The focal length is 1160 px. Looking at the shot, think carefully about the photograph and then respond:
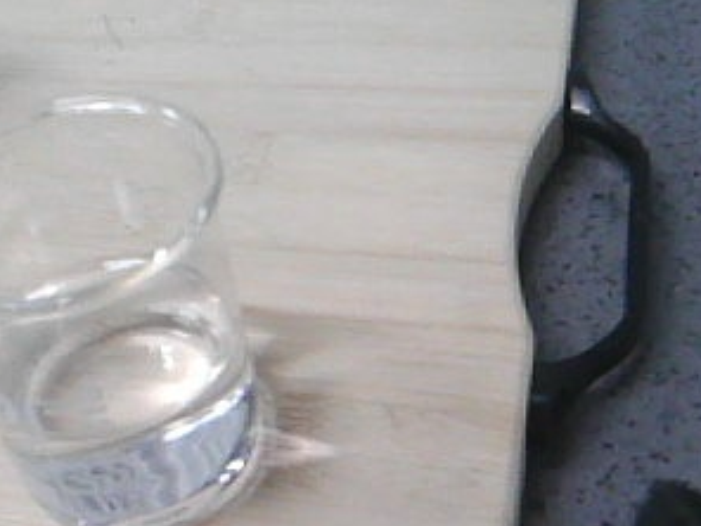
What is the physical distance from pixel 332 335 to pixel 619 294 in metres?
0.067

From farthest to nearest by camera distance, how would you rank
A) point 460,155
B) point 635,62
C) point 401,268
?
point 635,62, point 460,155, point 401,268

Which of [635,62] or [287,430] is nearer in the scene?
[287,430]

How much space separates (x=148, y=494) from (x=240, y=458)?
0.062 ft

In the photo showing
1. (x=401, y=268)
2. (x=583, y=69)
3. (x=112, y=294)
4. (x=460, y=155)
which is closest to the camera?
(x=112, y=294)

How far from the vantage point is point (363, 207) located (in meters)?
0.255

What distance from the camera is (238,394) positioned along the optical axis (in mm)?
194

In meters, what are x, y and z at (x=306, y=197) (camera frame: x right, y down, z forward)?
(-0.010, -0.015, 0.259)

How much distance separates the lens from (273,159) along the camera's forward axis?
0.270 meters

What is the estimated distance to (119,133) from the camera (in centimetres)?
18.9

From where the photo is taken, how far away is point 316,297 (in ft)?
0.772

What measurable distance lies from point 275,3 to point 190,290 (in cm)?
16.9

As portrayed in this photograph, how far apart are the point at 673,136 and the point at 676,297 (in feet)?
0.187

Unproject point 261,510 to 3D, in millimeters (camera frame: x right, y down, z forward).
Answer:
(-15, 43, 199)

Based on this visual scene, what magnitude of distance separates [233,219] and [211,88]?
54 mm

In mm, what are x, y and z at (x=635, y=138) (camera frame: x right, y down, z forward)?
(66, -29, 272)

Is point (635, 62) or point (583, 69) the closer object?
point (583, 69)

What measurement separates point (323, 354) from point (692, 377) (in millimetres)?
74

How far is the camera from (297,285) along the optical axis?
0.238 m

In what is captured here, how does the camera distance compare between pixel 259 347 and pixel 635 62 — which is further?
pixel 635 62

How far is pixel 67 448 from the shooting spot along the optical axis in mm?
179

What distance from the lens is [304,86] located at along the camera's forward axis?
0.292 metres

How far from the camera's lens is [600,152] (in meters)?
0.289
